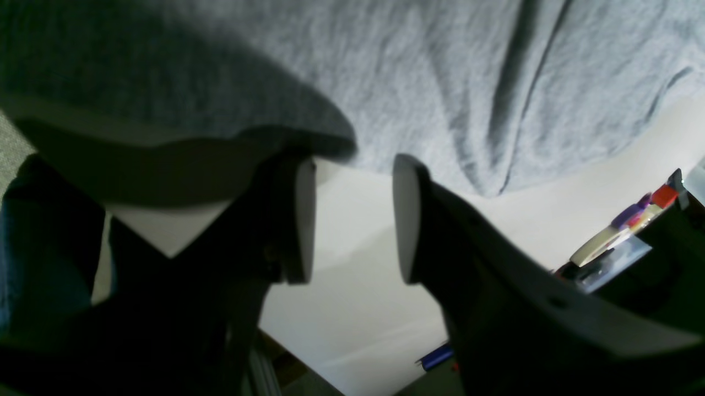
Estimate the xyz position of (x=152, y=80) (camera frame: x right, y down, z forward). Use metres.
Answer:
(-0.053, -0.031, 0.079)

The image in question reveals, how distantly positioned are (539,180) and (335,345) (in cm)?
22.4

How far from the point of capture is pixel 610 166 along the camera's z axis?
307 mm

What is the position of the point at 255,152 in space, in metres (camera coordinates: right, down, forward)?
(-0.035, -0.016, 0.107)

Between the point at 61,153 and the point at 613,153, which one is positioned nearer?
the point at 61,153

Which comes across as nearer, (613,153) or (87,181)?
(87,181)

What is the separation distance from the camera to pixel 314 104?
102mm

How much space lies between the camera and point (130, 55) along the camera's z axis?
74 mm

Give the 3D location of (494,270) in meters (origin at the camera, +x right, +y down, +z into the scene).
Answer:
(0.030, 0.015, 0.063)

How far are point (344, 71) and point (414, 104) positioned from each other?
3.6 centimetres

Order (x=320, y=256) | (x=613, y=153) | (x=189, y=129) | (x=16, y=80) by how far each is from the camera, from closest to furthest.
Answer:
(x=16, y=80) → (x=189, y=129) → (x=320, y=256) → (x=613, y=153)

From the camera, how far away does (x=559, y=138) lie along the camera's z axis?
19.4cm

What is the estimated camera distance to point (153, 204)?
0.104 meters

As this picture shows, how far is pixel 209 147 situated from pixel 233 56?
31mm

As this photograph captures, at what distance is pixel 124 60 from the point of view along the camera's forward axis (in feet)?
0.243

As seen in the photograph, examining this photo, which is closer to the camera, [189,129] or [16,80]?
[16,80]

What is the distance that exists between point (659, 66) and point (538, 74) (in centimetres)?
13.0

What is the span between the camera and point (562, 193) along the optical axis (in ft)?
0.940

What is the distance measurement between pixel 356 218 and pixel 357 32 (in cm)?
8.5

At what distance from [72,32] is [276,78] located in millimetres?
47

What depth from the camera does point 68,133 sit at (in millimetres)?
80

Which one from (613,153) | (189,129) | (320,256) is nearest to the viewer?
(189,129)

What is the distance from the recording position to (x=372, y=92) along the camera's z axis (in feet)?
0.357
